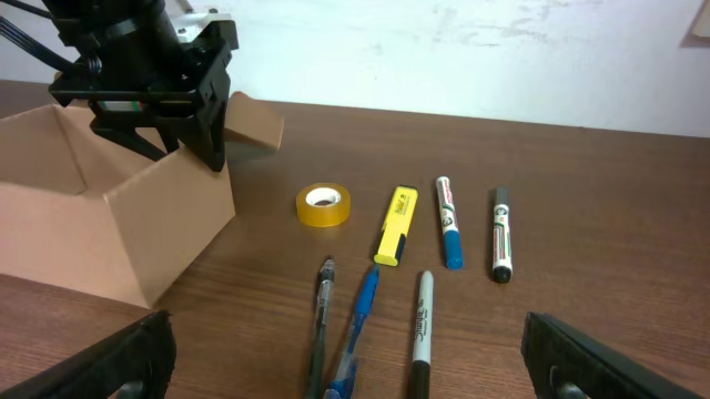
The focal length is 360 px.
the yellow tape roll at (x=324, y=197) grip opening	5.4cm
